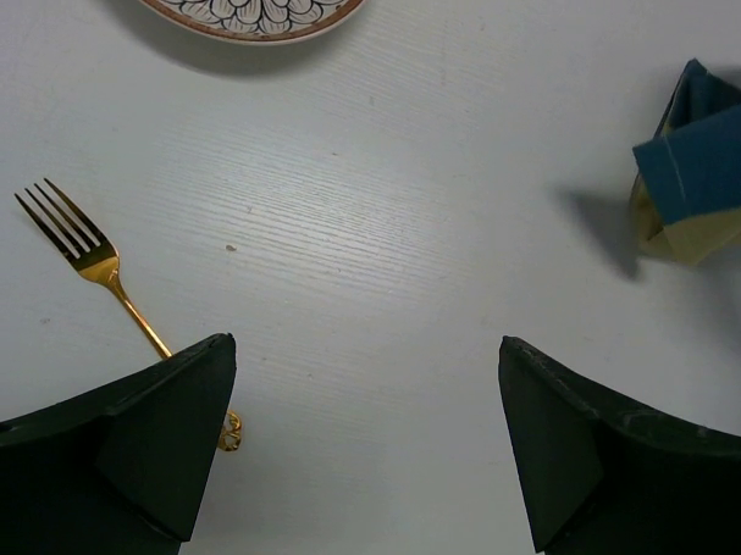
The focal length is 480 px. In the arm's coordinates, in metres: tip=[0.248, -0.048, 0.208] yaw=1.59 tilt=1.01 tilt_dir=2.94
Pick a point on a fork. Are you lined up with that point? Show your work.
Fork: at (90, 254)
Spot straight below the gripper: (282, 338)
Error right in the picture ≈ -0.123 m
Error up in the picture ≈ 0.052 m
Picture right, in the arm's axes = (cos(yaw), sin(yaw)) = (cos(1.59), sin(1.59)) = (-0.019, 1.000)
Picture up, in the arm's axes = (-sin(yaw), cos(yaw)) = (-1.000, -0.019)
Move = error right × picture right + error up × picture up = -0.123 × (-0.019, 1.000) + 0.052 × (-1.000, -0.019) = (-0.050, -0.124) m
Goal = tip + move = (0.248, -0.048) + (-0.050, -0.124) = (0.198, -0.172) m
Distance to move = √((-0.050)² + (-0.124)²) = 0.134 m
Lined up (within 0.02 m)? 0.134 ≥ 0.02, so no
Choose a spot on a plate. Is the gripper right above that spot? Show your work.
Plate: at (259, 20)
Spot straight below the gripper: (282, 338)
Error right in the picture ≈ -0.025 m
Error up in the picture ≈ 0.218 m
Picture right, in the arm's axes = (cos(yaw), sin(yaw)) = (cos(1.59), sin(1.59)) = (-0.019, 1.000)
Picture up, in the arm's axes = (-sin(yaw), cos(yaw)) = (-1.000, -0.019)
Move = error right × picture right + error up × picture up = -0.025 × (-0.019, 1.000) + 0.218 × (-1.000, -0.019) = (-0.218, -0.029) m
Goal = tip + move = (0.248, -0.048) + (-0.218, -0.029) = (0.030, -0.077) m
Distance to move = √((-0.218)² + (-0.029)²) = 0.220 m
Lined up (within 0.02 m)? 0.220 ≥ 0.02, so no
